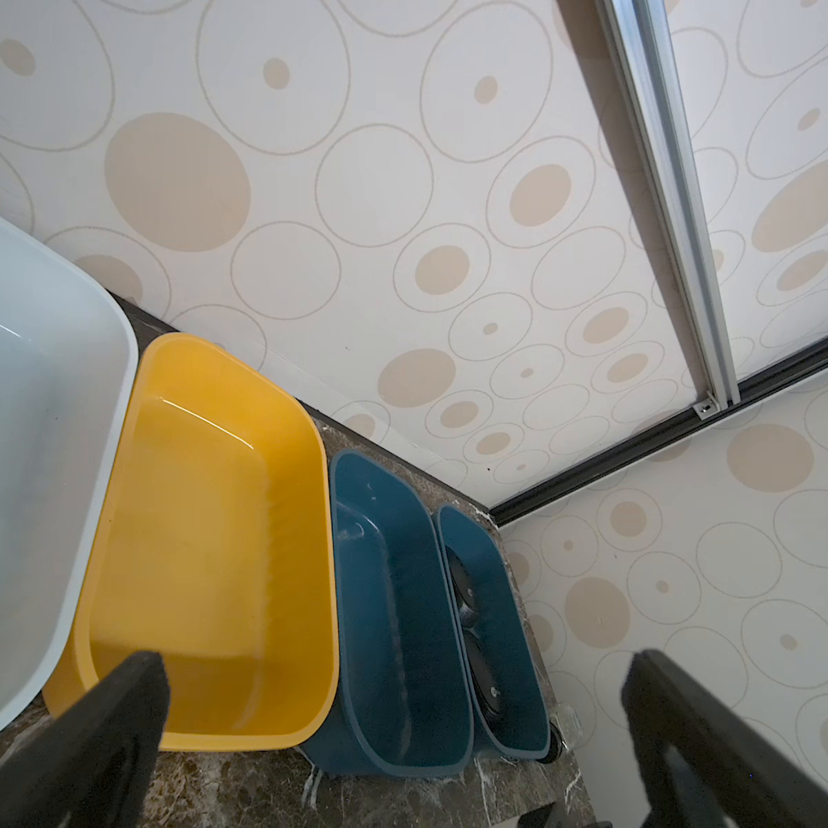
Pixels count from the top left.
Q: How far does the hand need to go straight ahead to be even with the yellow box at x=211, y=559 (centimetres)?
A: 19.3cm
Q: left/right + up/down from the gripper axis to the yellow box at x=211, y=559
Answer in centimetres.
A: left 13.1cm, then down 15.2cm
